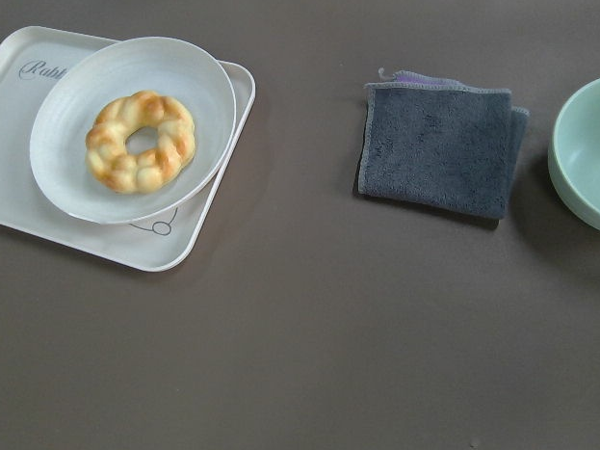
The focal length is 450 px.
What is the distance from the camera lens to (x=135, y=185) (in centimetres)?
39.3

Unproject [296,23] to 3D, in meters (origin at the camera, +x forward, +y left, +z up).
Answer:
(0.468, 0.004, 0.211)

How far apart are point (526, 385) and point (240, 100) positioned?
1.131ft

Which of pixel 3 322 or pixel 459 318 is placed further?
pixel 3 322

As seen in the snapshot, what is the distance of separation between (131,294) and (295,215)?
15.7cm

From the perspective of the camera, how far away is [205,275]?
15.07 inches

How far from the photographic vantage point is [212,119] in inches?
16.87

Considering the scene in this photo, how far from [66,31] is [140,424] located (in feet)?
1.419

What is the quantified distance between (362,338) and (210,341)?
0.403 feet

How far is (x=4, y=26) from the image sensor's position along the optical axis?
52.4 cm

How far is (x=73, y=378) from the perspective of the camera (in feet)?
1.200

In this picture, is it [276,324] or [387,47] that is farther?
[387,47]

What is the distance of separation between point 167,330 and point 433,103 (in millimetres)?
306

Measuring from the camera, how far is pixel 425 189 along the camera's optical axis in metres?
0.371

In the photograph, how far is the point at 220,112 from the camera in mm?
427

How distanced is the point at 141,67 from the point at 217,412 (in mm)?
342

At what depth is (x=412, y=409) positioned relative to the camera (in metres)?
0.327

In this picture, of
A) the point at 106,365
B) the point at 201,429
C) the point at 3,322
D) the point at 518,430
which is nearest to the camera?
the point at 518,430

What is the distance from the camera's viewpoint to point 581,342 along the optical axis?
0.328 meters

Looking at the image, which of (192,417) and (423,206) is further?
(423,206)

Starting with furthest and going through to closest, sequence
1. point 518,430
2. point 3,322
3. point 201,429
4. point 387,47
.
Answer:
point 387,47 > point 3,322 > point 201,429 > point 518,430

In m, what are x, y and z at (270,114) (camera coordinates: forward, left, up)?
(0.432, 0.029, 0.107)

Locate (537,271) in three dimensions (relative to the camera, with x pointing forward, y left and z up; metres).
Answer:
(0.350, -0.187, -0.036)
